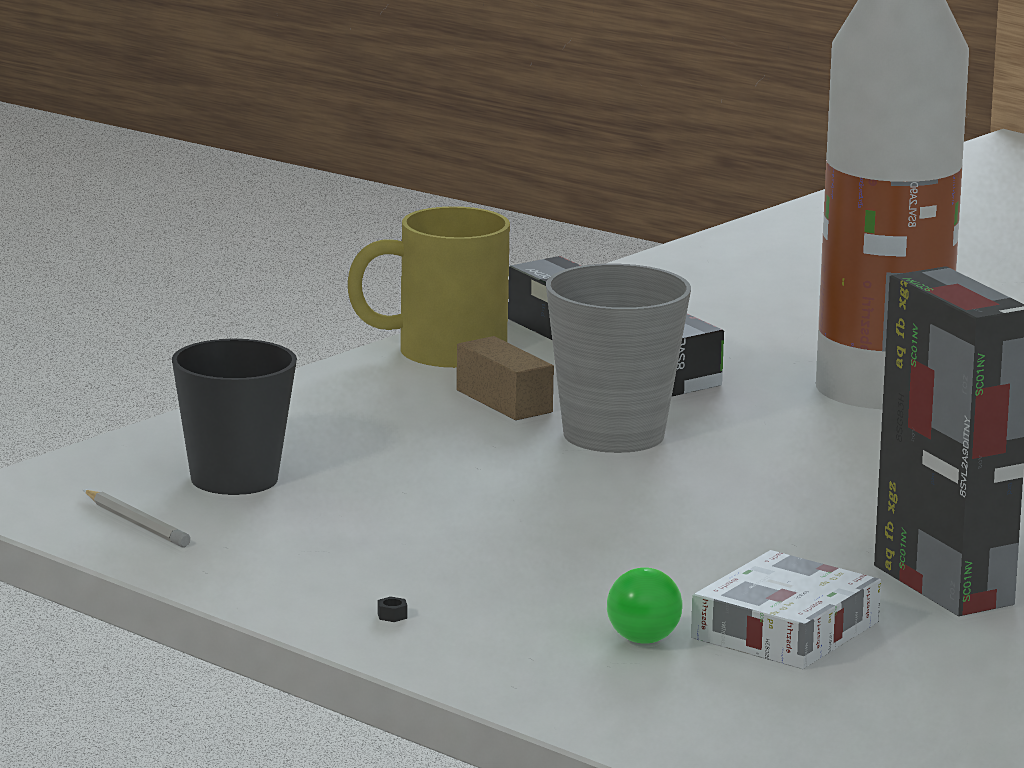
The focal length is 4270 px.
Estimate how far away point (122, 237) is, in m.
5.961
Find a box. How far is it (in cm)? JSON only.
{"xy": [952, 440], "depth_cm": 243.2}
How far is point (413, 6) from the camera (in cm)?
611.4
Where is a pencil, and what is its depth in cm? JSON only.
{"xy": [139, 518], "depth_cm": 255.5}
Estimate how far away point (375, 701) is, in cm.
235.6
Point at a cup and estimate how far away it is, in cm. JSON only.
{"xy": [616, 352], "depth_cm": 266.4}
